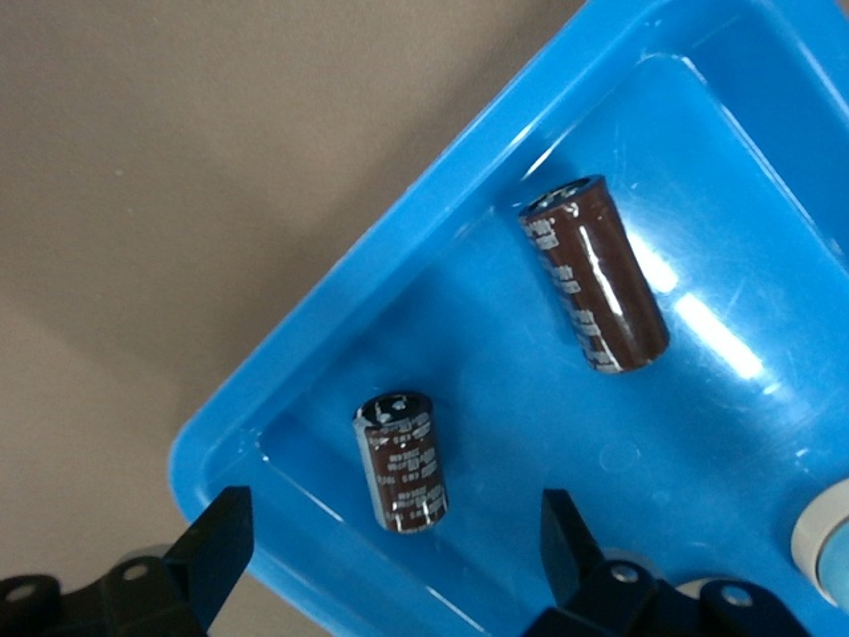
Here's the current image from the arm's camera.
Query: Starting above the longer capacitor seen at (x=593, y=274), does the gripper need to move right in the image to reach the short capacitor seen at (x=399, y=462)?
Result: no
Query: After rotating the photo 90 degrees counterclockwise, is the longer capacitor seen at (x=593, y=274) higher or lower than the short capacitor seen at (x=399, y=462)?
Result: higher
